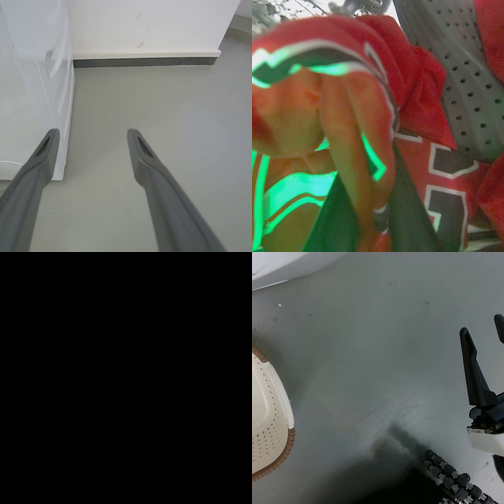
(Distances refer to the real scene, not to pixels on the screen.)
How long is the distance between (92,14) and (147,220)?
30.19 inches

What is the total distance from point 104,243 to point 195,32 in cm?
87.8

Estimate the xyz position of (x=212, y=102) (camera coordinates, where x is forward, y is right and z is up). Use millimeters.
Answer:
(767, 342, 96)

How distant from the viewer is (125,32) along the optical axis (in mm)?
766

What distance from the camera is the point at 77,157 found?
526 millimetres

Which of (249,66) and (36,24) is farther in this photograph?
(249,66)

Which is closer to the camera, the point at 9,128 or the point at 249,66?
the point at 9,128

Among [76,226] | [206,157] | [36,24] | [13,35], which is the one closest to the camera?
[13,35]

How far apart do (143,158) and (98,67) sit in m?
0.852

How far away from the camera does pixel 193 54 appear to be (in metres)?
0.877

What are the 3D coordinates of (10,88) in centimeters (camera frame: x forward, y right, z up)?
(20.1, -15.0, 5.0)

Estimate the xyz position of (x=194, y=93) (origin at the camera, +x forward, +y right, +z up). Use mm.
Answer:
(796, 283, 141)

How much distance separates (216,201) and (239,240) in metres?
0.093

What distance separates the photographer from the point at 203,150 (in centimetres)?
60.5

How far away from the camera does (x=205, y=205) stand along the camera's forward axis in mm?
490

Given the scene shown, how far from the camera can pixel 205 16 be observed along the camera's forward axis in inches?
30.44

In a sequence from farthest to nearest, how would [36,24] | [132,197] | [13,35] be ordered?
[132,197], [36,24], [13,35]

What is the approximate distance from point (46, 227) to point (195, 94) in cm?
72.9

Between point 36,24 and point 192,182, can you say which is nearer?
point 36,24

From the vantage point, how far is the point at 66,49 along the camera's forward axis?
54.8 centimetres

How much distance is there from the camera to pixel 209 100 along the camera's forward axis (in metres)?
0.772

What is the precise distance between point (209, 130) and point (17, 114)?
24.45 inches

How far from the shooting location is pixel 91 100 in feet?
2.310
